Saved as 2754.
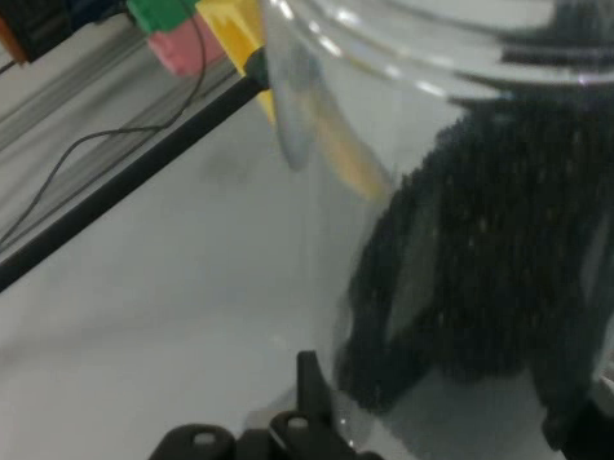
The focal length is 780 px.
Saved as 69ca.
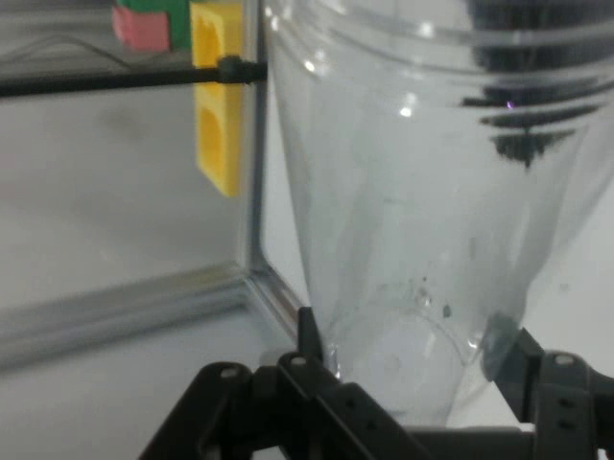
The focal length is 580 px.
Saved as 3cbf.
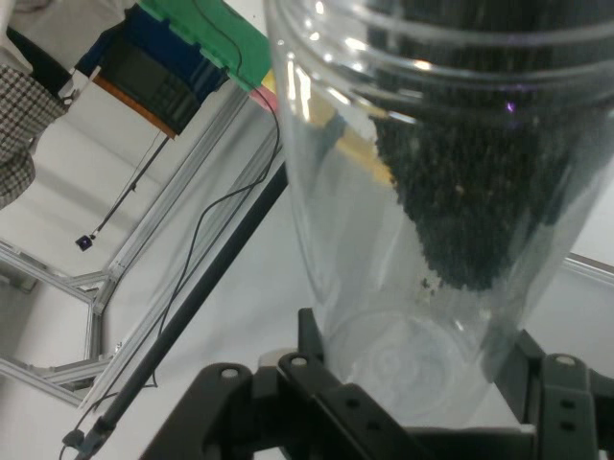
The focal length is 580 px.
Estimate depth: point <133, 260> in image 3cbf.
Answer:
2.94 m
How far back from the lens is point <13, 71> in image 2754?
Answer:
3.04 m
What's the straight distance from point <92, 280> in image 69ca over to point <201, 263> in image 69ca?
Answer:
0.20 m
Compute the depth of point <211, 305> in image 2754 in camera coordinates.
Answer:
1.36 m
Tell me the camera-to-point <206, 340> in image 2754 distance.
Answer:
1.29 m
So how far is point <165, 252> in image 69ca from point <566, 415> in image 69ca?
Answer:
1.12 m
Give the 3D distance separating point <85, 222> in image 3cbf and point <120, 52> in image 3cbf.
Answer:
1.10 m
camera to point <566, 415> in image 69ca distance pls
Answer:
0.11 m
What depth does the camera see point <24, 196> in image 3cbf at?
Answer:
3.04 m
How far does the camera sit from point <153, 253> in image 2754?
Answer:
1.61 m
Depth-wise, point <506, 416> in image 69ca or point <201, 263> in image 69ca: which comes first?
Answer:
point <506, 416> in image 69ca
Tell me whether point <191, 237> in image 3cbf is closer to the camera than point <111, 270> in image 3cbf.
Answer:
yep
